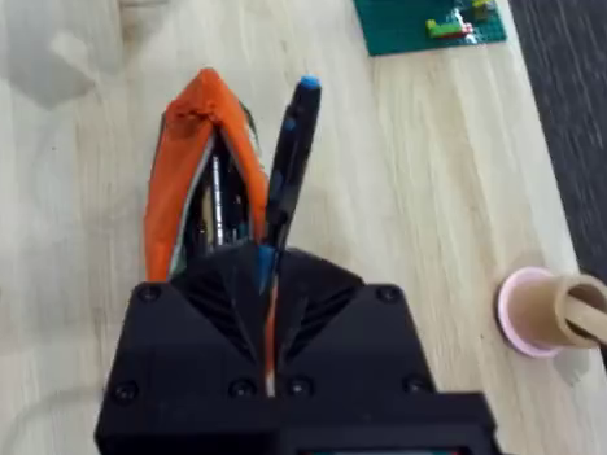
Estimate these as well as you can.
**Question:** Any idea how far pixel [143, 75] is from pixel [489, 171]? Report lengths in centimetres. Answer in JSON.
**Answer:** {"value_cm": 33.9}

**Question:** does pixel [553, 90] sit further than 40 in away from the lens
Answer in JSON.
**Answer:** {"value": true}

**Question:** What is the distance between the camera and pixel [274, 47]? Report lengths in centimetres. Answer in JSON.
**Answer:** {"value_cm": 44.0}

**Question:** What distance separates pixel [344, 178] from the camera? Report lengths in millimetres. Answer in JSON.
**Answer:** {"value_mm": 435}

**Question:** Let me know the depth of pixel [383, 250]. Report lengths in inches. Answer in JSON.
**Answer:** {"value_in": 17.0}

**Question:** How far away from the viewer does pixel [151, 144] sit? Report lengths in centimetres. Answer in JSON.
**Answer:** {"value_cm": 39.0}

